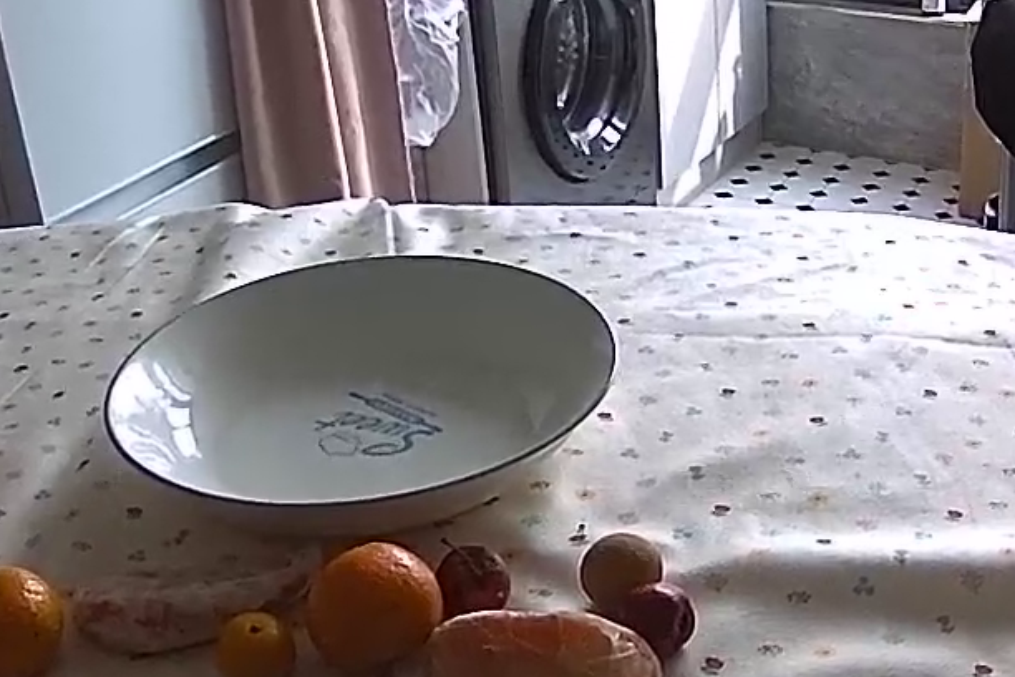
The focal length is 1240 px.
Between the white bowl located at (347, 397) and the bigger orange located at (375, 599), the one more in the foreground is the bigger orange.
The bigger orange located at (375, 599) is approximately 4.3 cm in width.
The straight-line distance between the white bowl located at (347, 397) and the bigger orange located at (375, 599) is 17.3 cm.
